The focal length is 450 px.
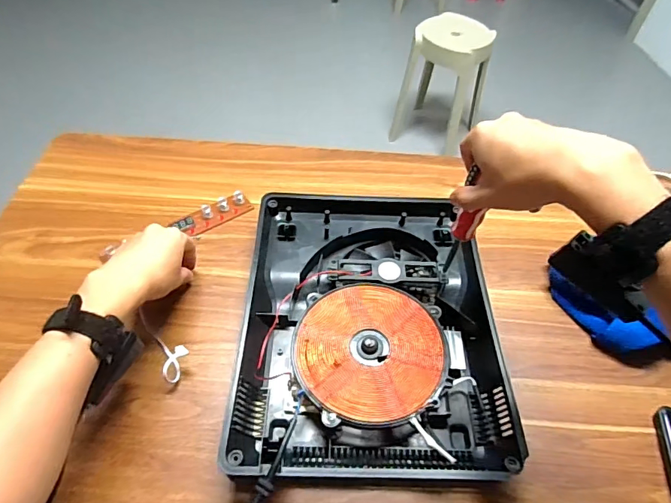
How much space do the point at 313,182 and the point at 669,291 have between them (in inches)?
20.27

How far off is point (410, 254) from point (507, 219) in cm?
17.6

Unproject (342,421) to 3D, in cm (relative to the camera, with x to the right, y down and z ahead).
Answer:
(0.6, 15.9, 41.9)

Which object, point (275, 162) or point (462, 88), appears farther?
point (462, 88)

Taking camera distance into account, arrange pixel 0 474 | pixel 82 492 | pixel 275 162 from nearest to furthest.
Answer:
pixel 0 474 < pixel 82 492 < pixel 275 162

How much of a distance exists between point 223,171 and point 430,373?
17.70 inches

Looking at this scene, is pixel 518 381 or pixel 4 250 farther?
pixel 4 250

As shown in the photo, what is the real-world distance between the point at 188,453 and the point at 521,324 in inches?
15.87

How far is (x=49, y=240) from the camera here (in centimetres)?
60.8

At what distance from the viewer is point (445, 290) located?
0.54 m

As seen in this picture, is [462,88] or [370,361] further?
[462,88]

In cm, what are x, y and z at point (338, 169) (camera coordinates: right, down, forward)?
(0.5, -13.3, 72.7)

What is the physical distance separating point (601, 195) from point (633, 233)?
3.0cm

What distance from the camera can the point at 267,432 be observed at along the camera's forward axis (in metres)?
0.45

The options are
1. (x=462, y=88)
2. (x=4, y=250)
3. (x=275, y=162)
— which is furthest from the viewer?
(x=462, y=88)

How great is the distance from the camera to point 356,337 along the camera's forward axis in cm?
46.9

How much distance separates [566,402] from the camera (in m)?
0.50

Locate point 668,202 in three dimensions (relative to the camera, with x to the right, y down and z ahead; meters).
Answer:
(0.202, -0.030, 0.273)

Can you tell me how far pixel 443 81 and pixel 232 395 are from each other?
73.95 inches

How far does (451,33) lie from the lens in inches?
64.22

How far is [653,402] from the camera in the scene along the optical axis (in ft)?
1.59

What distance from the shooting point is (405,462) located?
0.44 metres

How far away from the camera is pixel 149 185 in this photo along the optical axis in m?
0.69
